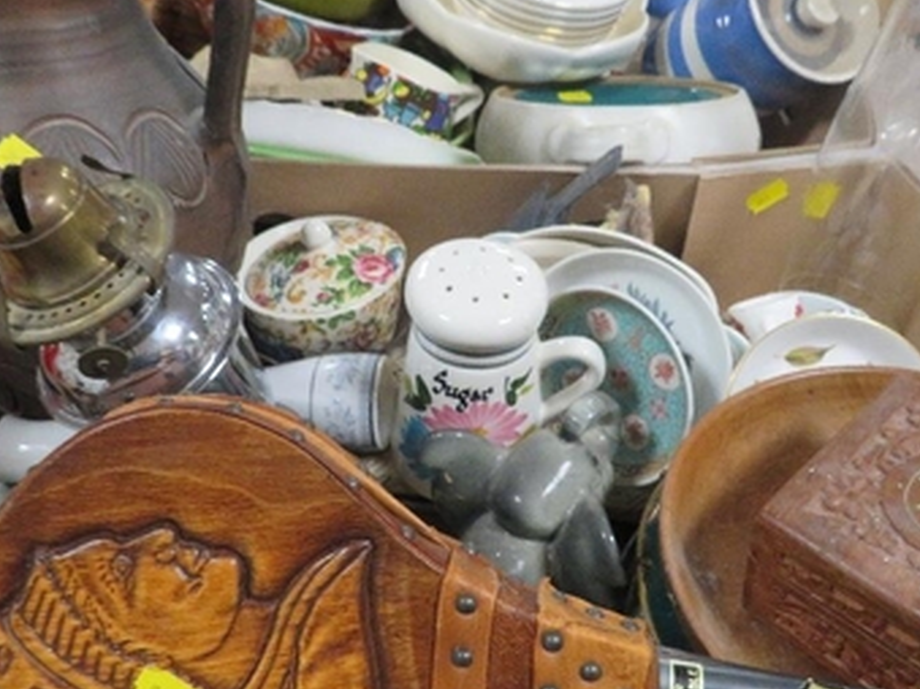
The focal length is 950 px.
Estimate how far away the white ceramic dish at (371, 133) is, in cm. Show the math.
Edge pixels: (244, 136), (472, 152)
Physical size ≈ 21.0 cm
Apparent size = √((472 - 244)² + (152 - 136)²) = 229 px
Depth = focal length · physical size / apparent size = 950 · 21.0 / 229 = 87.1 cm
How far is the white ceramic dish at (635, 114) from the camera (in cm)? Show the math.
Edge pixels: (476, 125), (760, 123)
Physical size ≈ 27.5 cm
Apparent size = √((760 - 476)² + (125 - 123)²) = 284 px
Depth = focal length · physical size / apparent size = 950 · 27.5 / 284 = 92.0 cm
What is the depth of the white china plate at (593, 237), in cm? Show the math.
Edge pixels: (495, 233), (706, 280)
Physical size ≈ 16.6 cm
Apparent size = √((706 - 495)² + (280 - 233)²) = 216 px
Depth = focal length · physical size / apparent size = 950 · 16.6 / 216 = 73.0 cm
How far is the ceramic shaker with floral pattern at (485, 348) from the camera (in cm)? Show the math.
Edge pixels: (427, 249), (427, 491)
Physical size ≈ 15.6 cm
Apparent size = 491 - 249 = 242 px
Depth = focal length · physical size / apparent size = 950 · 15.6 / 242 = 61.2 cm
